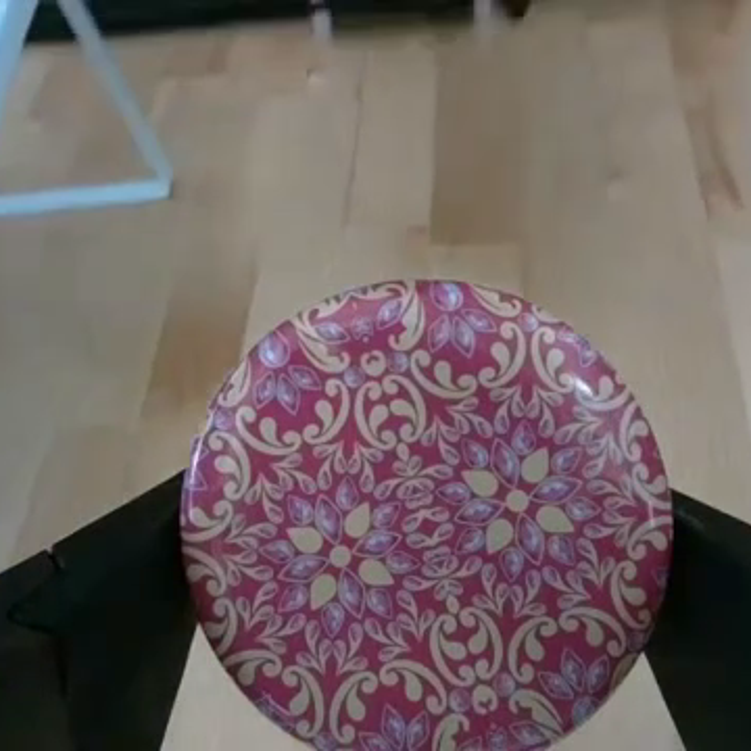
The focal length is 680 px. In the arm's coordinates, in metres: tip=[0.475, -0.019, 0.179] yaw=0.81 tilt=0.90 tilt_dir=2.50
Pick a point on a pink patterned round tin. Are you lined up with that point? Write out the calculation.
Pink patterned round tin: pixel (428, 512)
Where the gripper would land if it went straight down: (408, 501)
Gap right in the image ≈ 0.003 m
Gap up in the image ≈ -0.011 m
Image right, in the arm's axes = (cos(yaw), sin(yaw)) = (cos(0.81), sin(0.81)) = (0.689, 0.724)
Image up, in the arm's axes = (-sin(yaw), cos(yaw)) = (-0.724, 0.689)
Move = gap right · image right + gap up · image up = 0.003 · (0.689, 0.724) + (-0.011) · (-0.724, 0.689) = (0.010, -0.005) m
Target = tip + move = (0.475, -0.019) + (0.010, -0.005) = (0.485, -0.024) m
Distance to move = √(0.010² + (-0.005)²) = 0.011 m
Lined up (within 0.02 m)? 0.011 < 0.02, so yes
